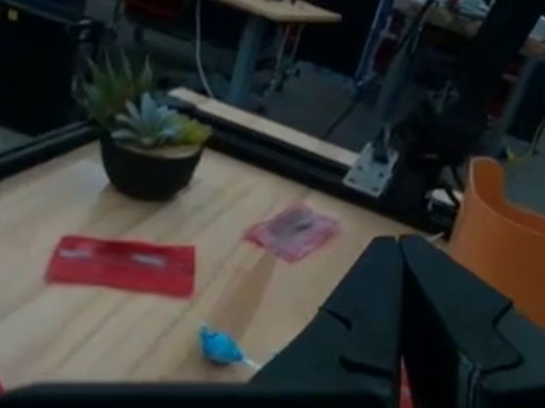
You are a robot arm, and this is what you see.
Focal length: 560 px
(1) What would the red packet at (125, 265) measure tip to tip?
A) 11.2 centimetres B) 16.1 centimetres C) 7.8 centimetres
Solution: A
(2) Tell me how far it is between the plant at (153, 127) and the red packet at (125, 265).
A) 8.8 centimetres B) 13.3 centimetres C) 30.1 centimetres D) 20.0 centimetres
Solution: B
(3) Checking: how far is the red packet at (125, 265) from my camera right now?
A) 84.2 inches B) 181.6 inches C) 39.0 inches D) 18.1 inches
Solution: D
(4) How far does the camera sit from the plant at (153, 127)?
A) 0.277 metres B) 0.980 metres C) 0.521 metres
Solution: C
